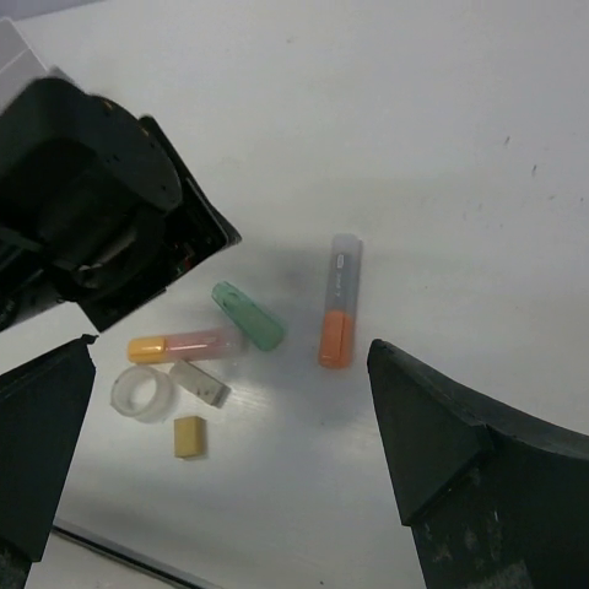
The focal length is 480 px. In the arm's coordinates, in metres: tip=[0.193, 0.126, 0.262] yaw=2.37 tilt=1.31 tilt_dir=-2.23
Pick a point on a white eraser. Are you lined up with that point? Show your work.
White eraser: pixel (183, 373)
Going straight down, the gripper lands at: (379, 441)
Gap right in the picture ≈ -0.165 m
Gap up in the picture ≈ 0.065 m
Picture right, in the arm's axes = (cos(yaw), sin(yaw)) = (cos(2.37), sin(2.37)) = (-0.717, 0.697)
Picture up, in the arm's axes = (-sin(yaw), cos(yaw)) = (-0.697, -0.717)
Move = gap right × picture right + gap up × picture up = -0.165 × (-0.717, 0.697) + 0.065 × (-0.697, -0.717) = (0.073, -0.162) m
Goal = tip + move = (0.193, 0.126) + (0.073, -0.162) = (0.266, -0.036) m
Length of the move = √(0.073² + (-0.162)²) = 0.178 m
Lined up (within 0.02 m)? 0.178 ≥ 0.02, so no
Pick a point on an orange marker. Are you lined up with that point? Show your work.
Orange marker: pixel (336, 349)
Going straight down, the gripper lands at: (379, 441)
Gap right in the picture ≈ -0.023 m
Gap up in the picture ≈ 0.070 m
Picture right, in the arm's axes = (cos(yaw), sin(yaw)) = (cos(2.37), sin(2.37)) = (-0.717, 0.697)
Picture up, in the arm's axes = (-sin(yaw), cos(yaw)) = (-0.697, -0.717)
Move = gap right × picture right + gap up × picture up = -0.023 × (-0.717, 0.697) + 0.070 × (-0.697, -0.717) = (-0.032, -0.066) m
Goal = tip + move = (0.193, 0.126) + (-0.032, -0.066) = (0.161, 0.060) m
Length of the move = √((-0.032)² + (-0.066)²) = 0.073 m
Lined up (within 0.02 m)? 0.073 ≥ 0.02, so no
